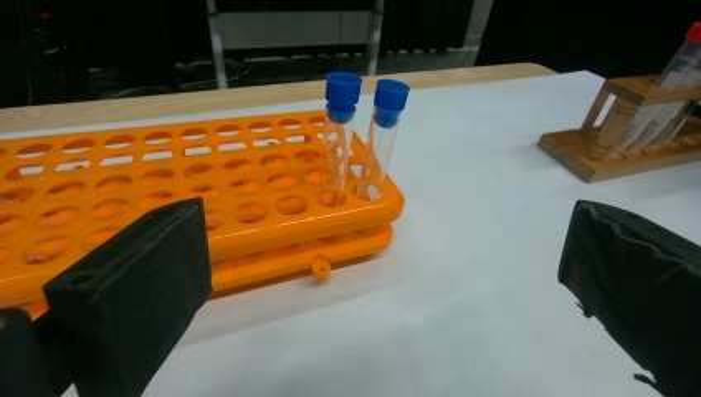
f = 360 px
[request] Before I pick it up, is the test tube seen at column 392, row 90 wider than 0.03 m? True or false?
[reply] False.
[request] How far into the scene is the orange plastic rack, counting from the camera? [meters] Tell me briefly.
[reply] Roughly 0.200 m.
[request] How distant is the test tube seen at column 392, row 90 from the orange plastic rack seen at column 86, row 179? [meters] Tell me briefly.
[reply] Roughly 0.175 m in a straight line.
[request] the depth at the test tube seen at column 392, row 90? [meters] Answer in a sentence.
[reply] Its depth is about 0.167 m.
